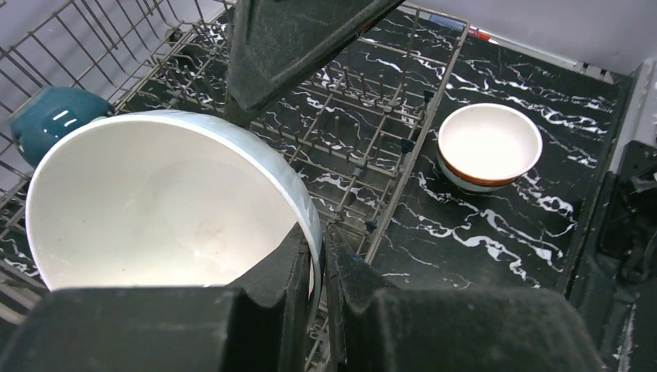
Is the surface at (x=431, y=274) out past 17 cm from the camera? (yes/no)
Yes.

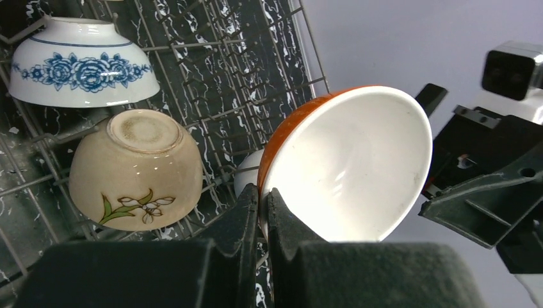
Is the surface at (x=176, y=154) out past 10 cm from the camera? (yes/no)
Yes.

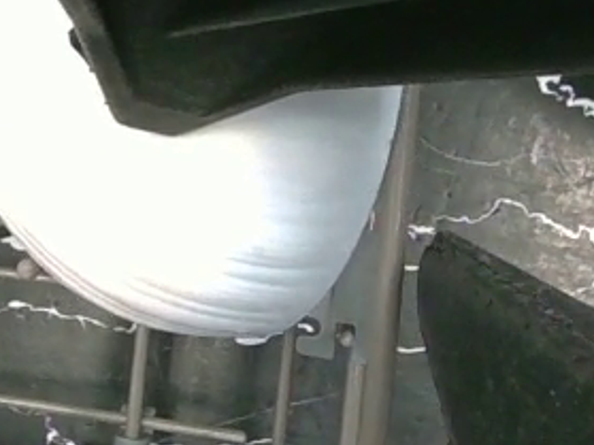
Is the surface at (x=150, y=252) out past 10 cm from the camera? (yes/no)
Yes.

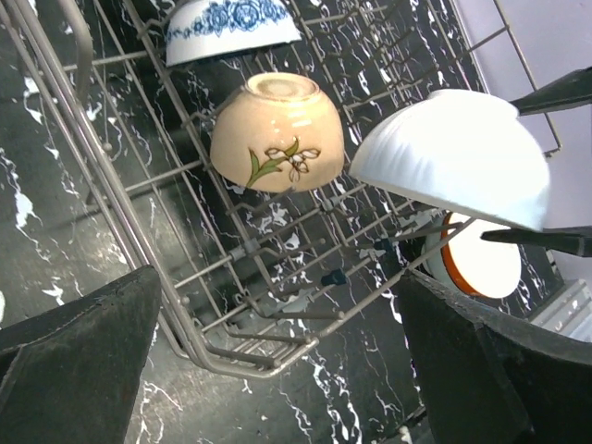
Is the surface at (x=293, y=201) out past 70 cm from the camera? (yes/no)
No.

